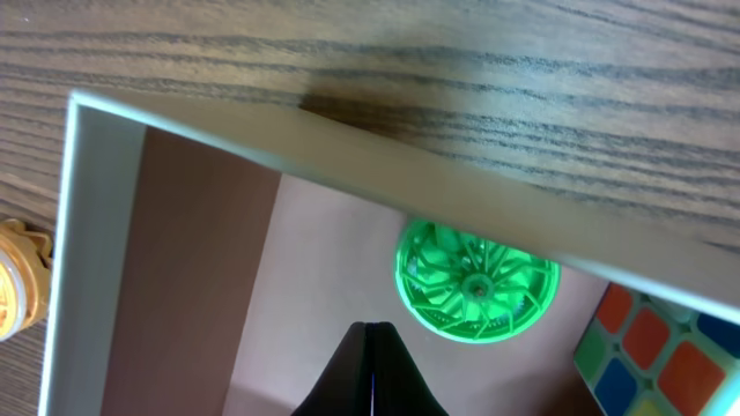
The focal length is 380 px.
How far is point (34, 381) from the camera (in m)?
0.194
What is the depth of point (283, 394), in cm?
16.9
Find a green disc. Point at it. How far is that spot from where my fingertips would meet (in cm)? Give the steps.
Where the fingertips would meet: at (366, 344), depth: about 9.5 cm
Green disc: at (474, 283), depth: about 12.0 cm
Forward = object depth - fingertip depth = 12.0 - 9.5 = 2.5 cm
Right of the fingertips: about 3.5 cm
Down from the fingertips: about -1.0 cm
Distance = sqrt(forward^2 + right^2 + down^2) = sqrt(2.5^2 + 3.5^2 + (-1.0)^2) = 4.4 cm
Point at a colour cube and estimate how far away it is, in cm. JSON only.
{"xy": [648, 353], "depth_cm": 10.7}
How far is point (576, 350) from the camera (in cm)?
14.2
